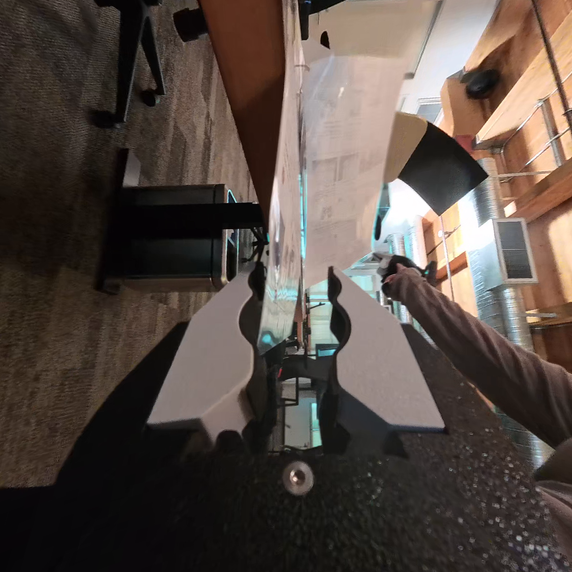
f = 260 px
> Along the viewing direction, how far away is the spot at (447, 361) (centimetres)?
7.6 centimetres.
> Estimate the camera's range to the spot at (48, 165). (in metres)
Depth: 0.745 metres.
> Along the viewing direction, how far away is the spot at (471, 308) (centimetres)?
I'd say 424.6 centimetres.
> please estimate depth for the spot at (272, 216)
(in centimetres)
Approximately 10.7 centimetres.
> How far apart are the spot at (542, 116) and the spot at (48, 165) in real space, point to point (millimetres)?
roughly 4599 millimetres
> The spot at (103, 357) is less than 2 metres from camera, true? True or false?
True.
